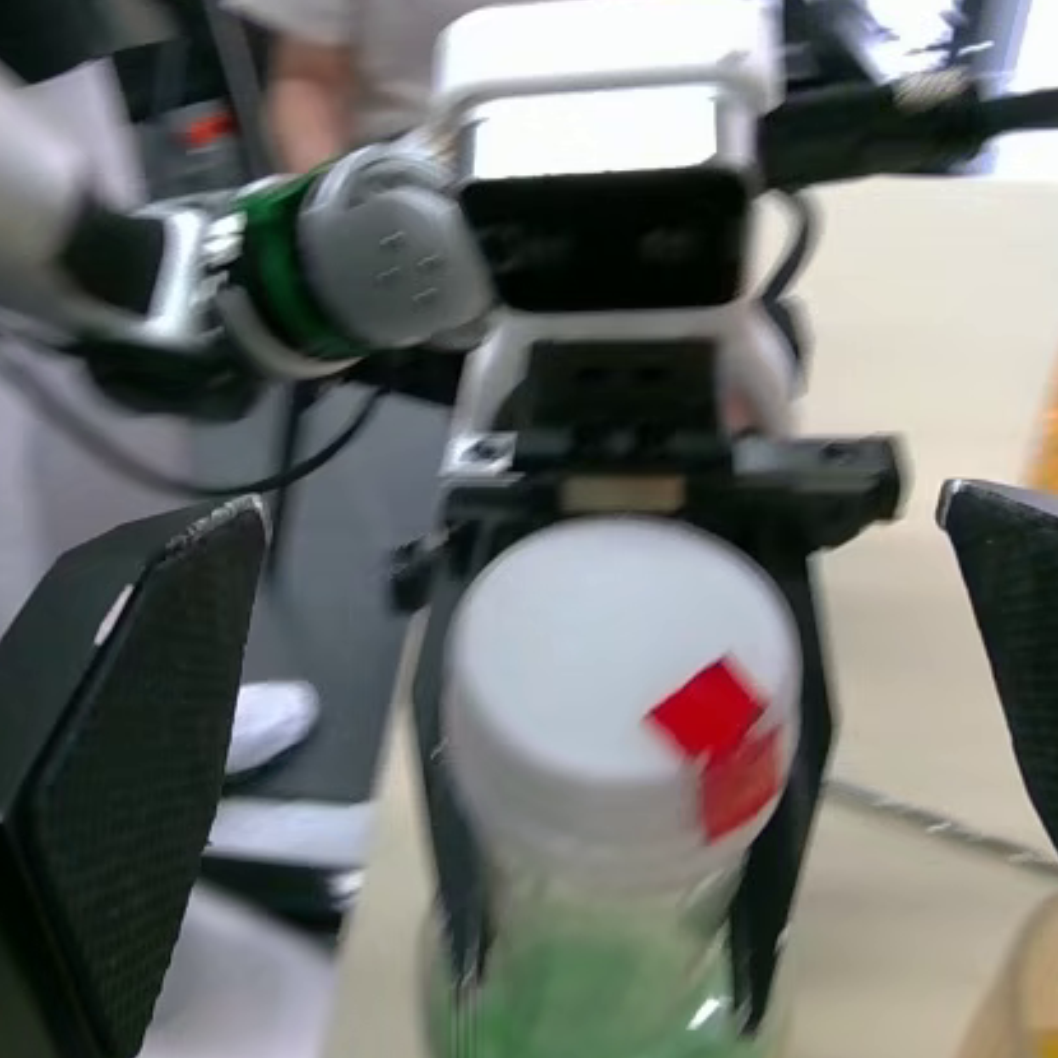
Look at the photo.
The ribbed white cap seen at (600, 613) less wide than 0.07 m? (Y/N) Y
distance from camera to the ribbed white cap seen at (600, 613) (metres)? I'd estimate 0.098 m.
